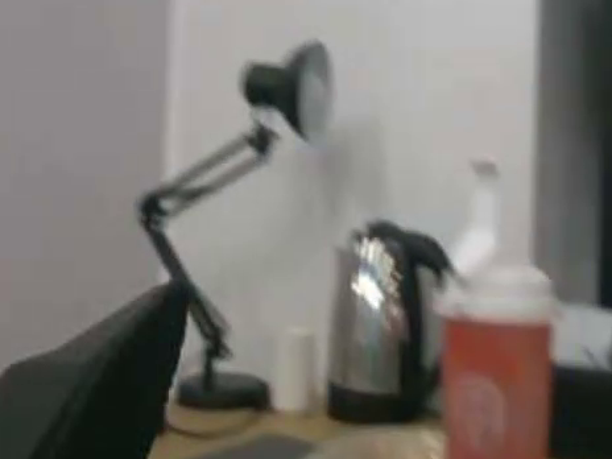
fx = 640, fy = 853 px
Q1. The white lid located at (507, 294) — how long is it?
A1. 2.8 in.

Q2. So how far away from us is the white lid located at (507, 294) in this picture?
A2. 16.1 in.

